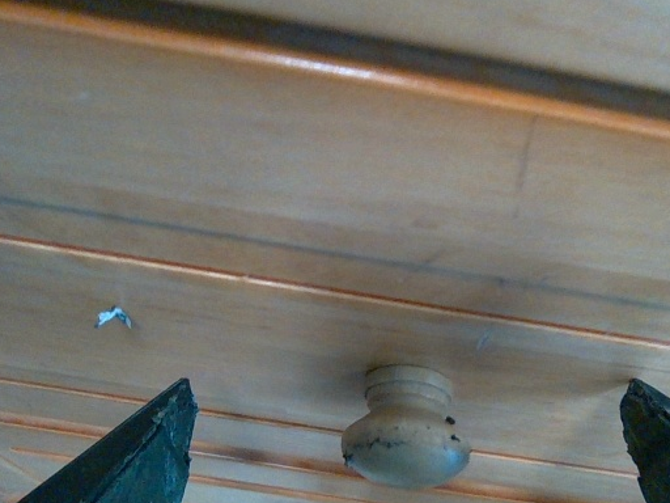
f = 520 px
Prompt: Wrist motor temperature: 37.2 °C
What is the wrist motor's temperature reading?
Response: 37.2 °C

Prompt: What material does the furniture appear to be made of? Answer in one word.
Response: Wood

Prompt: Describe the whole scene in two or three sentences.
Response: The photo is a close view of a light brown wooden furniture front with horizontal grooves and a rounded knob near the bottom. A small pale bluish mark sits on the surface to the left, and there are a few scuffs. The dark tips of a gripper show at the lower left and right edges.

Prompt: Tell me the distance from the camera to the point at (548, 267).
Response: 7.0 cm

Prompt: From the camera's point of view, which is nearer: the point at (551, 455) or the round knob @ (407, 428)?
Response: the round knob @ (407, 428)

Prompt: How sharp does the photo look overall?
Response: It is somewhat soft and grainy, without crisp fine detail.

